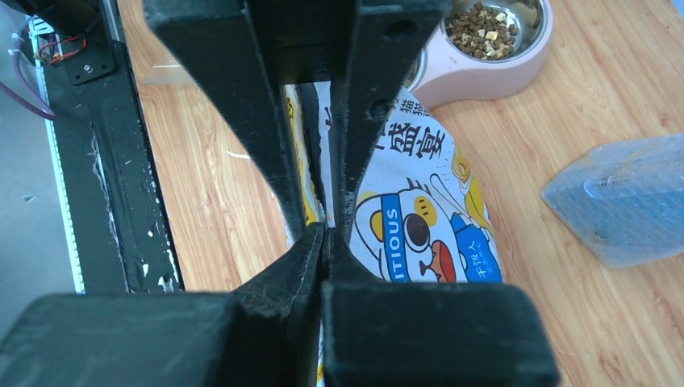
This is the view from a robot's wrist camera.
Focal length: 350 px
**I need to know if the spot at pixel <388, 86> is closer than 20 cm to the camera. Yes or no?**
yes

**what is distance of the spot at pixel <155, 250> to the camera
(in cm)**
43.6 cm

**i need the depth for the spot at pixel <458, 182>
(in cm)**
29.6 cm

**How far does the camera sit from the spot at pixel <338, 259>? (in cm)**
10.3 cm

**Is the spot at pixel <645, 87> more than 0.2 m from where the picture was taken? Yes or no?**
yes

